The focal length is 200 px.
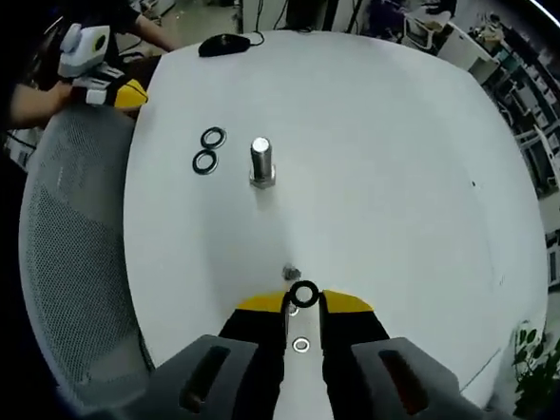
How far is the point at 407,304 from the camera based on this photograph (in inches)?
7.67

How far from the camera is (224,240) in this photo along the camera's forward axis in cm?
21.3

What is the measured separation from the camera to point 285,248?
0.213 meters

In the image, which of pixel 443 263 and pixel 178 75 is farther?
pixel 178 75

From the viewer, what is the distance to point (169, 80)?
0.964ft

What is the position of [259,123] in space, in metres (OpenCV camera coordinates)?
(-0.031, -0.120, 0.259)

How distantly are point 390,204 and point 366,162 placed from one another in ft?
0.212

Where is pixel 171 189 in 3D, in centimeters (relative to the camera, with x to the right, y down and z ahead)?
(-13.9, -2.5, 22.9)

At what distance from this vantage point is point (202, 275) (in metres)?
0.202

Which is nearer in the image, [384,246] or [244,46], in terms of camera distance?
[384,246]

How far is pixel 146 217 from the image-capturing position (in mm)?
218

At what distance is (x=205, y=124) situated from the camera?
25.7 cm

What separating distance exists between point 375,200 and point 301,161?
10.5 centimetres

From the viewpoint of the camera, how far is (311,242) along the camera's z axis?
0.216m

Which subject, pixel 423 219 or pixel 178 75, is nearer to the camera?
pixel 423 219

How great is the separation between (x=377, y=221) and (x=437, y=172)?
160mm

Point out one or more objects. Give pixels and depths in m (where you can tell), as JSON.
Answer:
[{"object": "loose small washer", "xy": [300, 344], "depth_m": 0.183}, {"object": "large bolt", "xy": [260, 161], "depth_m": 0.182}, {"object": "small threaded stud", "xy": [290, 274], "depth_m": 0.201}, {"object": "small dark washer", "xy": [314, 295]}]

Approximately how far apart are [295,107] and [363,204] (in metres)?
0.171
